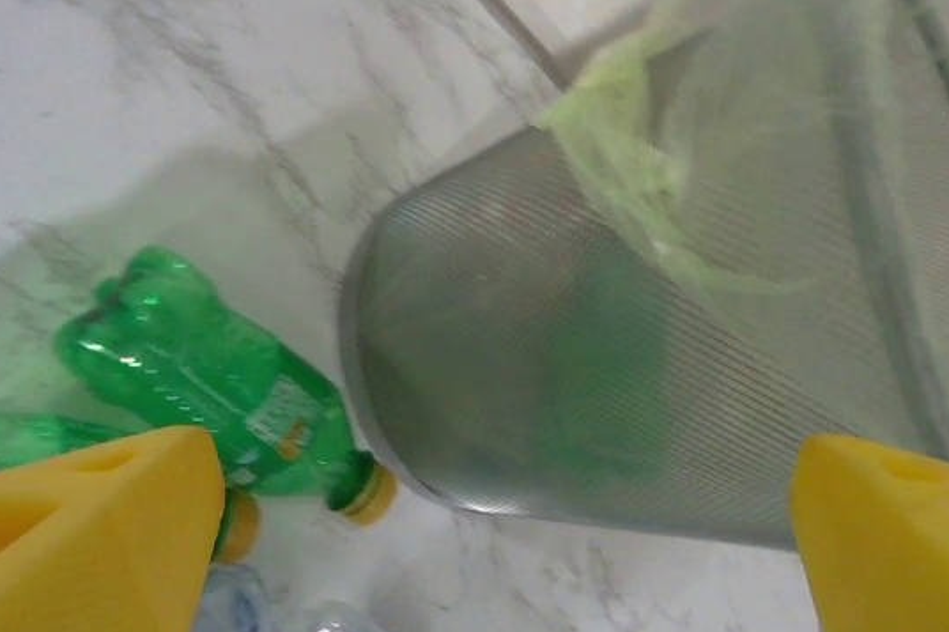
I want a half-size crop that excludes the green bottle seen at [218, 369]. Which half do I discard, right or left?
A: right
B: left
B
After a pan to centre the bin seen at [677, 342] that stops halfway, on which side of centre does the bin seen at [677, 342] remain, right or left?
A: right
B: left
A
